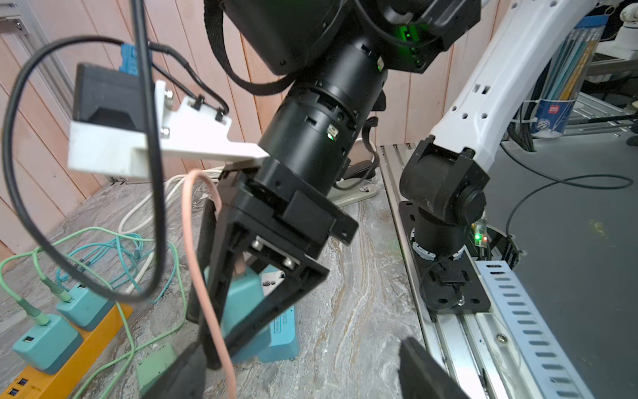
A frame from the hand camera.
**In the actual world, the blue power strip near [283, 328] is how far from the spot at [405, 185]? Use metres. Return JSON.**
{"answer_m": 0.215}

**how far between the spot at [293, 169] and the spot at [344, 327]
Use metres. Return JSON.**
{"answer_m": 0.240}

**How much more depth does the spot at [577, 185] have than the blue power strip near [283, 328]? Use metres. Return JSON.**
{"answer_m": 0.178}

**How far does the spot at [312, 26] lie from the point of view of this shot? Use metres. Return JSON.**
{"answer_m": 0.142}

